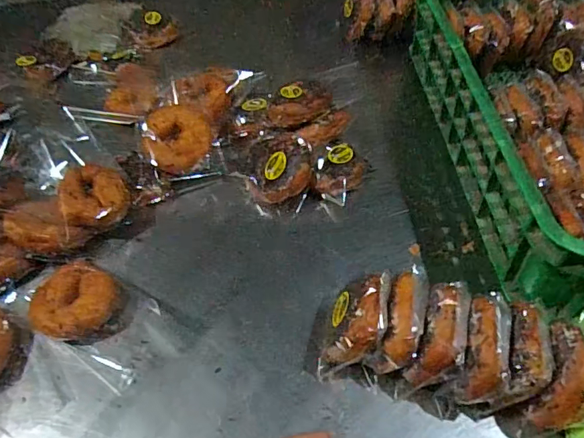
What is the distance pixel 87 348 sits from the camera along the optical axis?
51.7 cm

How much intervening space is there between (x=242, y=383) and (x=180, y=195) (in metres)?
0.286

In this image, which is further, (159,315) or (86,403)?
(159,315)

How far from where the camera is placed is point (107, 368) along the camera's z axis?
19.91 inches

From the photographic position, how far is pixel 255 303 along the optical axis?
0.563 metres

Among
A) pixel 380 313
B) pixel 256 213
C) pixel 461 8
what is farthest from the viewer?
pixel 461 8

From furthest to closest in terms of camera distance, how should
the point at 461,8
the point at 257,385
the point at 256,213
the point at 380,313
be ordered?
the point at 461,8 > the point at 256,213 > the point at 257,385 > the point at 380,313

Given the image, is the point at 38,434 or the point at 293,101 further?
the point at 293,101

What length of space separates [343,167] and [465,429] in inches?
14.18

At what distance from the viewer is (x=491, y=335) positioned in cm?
42.7

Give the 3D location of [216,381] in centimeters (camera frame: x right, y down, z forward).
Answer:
(-8.0, 17.2, 50.2)

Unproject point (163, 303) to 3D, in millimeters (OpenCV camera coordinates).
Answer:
(-153, 99, 559)

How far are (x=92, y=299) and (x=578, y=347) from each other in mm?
498

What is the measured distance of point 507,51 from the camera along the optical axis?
2.548 feet

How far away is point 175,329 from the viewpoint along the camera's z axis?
536 millimetres

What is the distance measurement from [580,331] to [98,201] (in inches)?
21.83

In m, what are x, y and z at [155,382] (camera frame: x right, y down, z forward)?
(-0.145, 0.174, 0.502)

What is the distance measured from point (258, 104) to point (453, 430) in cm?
52.2

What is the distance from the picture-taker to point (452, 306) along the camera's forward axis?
1.473 feet

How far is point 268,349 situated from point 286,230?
163 mm

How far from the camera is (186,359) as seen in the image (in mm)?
517

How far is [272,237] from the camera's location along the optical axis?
620 mm
